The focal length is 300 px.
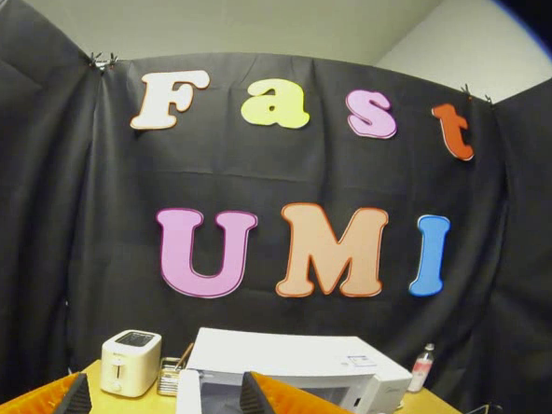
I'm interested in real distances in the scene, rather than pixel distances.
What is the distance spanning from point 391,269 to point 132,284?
861 mm

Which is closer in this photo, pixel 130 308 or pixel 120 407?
pixel 120 407

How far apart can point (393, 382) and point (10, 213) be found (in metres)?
0.96

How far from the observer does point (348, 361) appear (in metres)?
0.50

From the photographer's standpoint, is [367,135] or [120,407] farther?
[367,135]

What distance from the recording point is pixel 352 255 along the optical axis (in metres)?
0.92

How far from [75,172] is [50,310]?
559 millimetres

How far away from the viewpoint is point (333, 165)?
101.5cm

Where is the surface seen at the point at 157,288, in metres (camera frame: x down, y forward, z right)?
(0.299, 0.866, -0.373)

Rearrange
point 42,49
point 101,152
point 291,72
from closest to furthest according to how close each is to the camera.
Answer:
point 42,49 < point 101,152 < point 291,72

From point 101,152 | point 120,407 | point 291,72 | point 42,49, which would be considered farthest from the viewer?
point 291,72

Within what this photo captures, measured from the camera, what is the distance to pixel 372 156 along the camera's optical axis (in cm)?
104.5

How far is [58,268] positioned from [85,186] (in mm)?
349

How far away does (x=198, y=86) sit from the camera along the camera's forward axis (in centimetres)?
105.1

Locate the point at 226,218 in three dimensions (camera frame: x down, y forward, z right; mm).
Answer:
(42, 930, -157)

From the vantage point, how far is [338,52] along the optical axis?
1.49m

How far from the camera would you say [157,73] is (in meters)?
1.05

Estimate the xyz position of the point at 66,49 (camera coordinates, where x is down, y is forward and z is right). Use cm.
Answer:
(-71.3, 76.5, -67.4)

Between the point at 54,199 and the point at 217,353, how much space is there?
74.4 cm

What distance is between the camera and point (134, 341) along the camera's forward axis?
637 mm

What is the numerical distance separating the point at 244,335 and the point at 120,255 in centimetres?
53.9

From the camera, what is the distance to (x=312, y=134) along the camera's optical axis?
1044 mm
